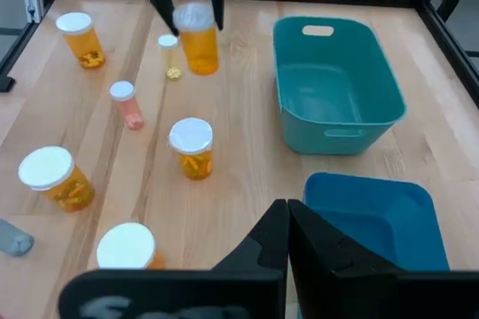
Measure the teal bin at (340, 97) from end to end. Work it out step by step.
Actual span ≈ 16.2 cm
Endpoints: (278, 89), (395, 79)
Span in pixels = √((395 − 278)² + (89 − 79)²) = 117 px
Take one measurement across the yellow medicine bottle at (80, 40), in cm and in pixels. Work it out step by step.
Actual span ≈ 4.0 cm
Endpoints: (70, 47), (94, 32)
Span in pixels = √((94 − 70)² + (47 − 32)²) = 28 px
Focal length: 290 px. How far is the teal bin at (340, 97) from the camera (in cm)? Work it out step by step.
Depth = focal length × actual span ÷ span in pixels = 290 × 16.2 ÷ 117 = 40.2 cm
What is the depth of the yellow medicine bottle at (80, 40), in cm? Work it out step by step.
Depth = focal length × actual span ÷ span in pixels = 290 × 4.0 ÷ 28 = 41.4 cm
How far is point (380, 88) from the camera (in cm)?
37.5
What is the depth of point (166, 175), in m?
0.344
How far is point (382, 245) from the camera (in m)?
0.316
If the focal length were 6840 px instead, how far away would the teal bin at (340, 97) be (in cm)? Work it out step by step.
Depth = focal length × actual span ÷ span in pixels = 6840 × 16.2 ÷ 117 = 947.1 cm
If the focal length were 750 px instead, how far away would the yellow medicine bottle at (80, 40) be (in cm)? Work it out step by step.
Depth = focal length × actual span ÷ span in pixels = 750 × 4.0 ÷ 28 = 107.1 cm
